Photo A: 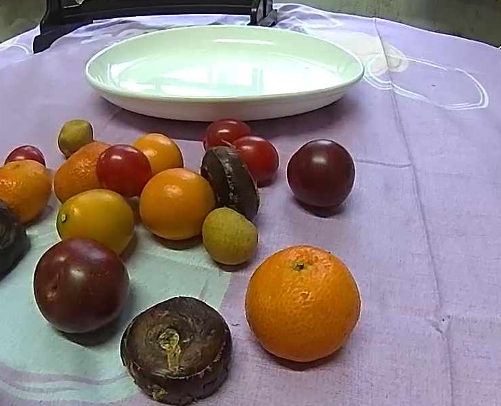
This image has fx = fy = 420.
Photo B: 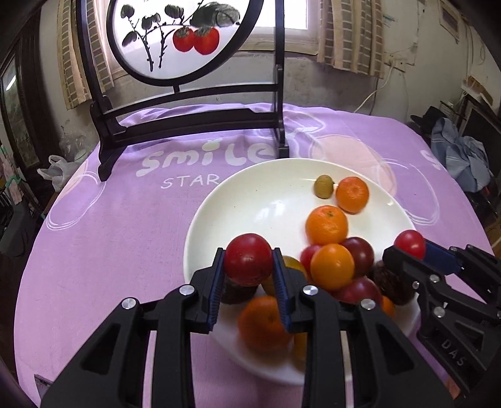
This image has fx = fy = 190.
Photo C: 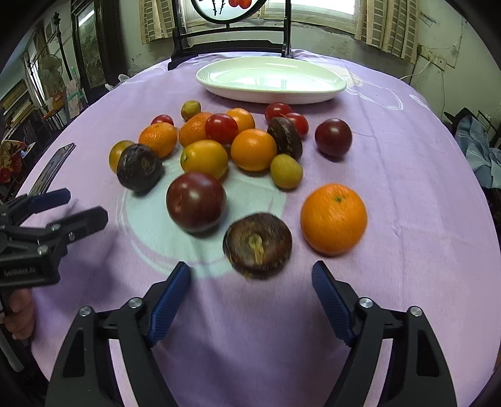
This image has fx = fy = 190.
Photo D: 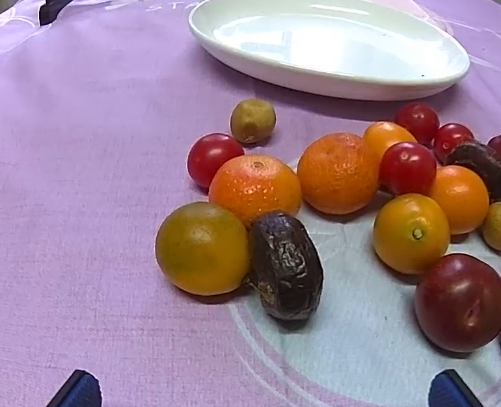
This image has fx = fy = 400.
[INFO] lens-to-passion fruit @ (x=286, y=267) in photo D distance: 13.9 cm
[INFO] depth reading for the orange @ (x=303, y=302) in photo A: 14.3 cm
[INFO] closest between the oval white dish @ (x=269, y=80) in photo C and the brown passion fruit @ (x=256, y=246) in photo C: the brown passion fruit
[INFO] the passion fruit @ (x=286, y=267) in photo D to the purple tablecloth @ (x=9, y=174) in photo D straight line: 19.7 cm
